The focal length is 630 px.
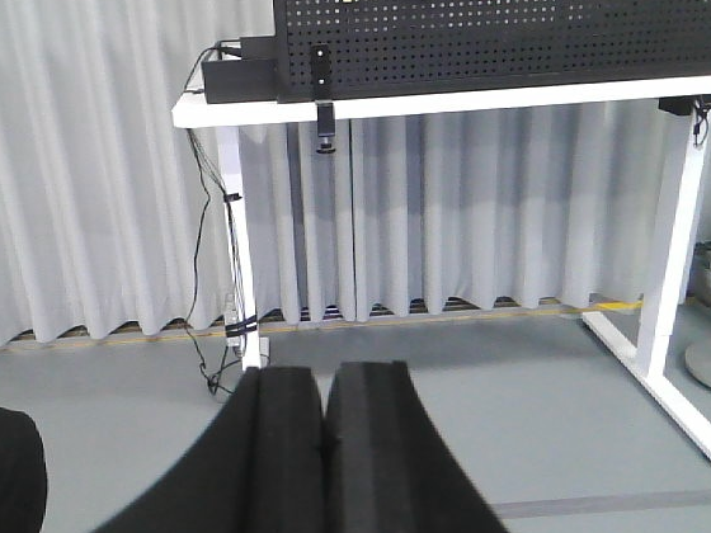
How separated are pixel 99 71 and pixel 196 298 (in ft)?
2.391

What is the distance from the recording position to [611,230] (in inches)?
80.79

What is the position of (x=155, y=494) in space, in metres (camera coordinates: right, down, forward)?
(-0.024, 0.028, 0.076)

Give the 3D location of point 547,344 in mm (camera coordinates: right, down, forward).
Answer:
(579, 235, 1932)

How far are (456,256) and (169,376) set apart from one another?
0.959 m

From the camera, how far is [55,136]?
1.690 metres

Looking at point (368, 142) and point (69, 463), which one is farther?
point (368, 142)

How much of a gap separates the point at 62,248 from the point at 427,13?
136.8cm

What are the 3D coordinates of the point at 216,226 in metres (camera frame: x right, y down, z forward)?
(-0.427, -0.123, 1.900)

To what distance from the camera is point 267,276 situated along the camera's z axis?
1.979 meters

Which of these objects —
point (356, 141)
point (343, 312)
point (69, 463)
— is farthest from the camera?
point (343, 312)

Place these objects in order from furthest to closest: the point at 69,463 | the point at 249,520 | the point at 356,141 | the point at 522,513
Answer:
1. the point at 356,141
2. the point at 69,463
3. the point at 522,513
4. the point at 249,520

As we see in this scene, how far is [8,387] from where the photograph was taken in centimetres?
175.4

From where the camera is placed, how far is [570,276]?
2.061 m

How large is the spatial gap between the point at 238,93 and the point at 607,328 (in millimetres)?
1419

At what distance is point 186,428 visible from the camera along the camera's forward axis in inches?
62.24

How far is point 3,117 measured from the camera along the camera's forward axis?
5.494 ft

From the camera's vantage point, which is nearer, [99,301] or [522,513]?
[522,513]

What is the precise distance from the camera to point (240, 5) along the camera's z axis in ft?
5.419

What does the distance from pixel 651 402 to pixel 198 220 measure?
1345 mm

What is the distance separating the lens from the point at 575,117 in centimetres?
185.3

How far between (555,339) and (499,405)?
400mm
